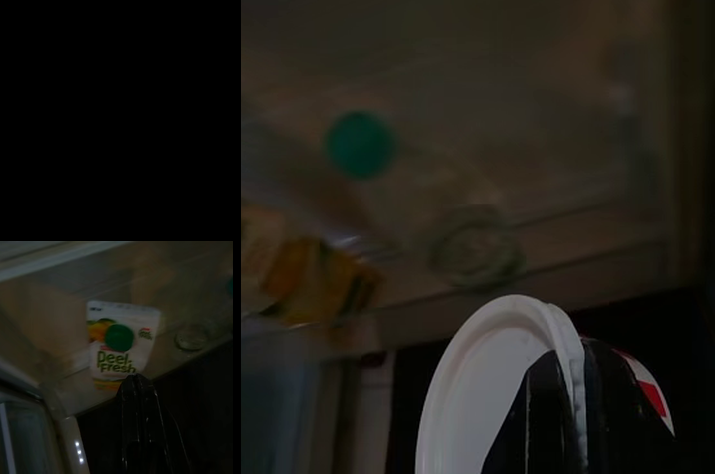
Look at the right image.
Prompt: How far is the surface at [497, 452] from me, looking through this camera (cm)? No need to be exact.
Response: Estimated at 7 centimeters.

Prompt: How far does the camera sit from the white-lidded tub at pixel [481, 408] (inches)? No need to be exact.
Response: 6 inches from the camera.

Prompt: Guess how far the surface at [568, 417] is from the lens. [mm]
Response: Roughly 76 millimeters from the viewpoint.

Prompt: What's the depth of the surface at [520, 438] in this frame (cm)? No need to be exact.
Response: Roughly 7 centimeters.

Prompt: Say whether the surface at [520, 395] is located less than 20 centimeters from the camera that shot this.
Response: yes

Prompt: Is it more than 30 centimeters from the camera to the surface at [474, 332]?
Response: no

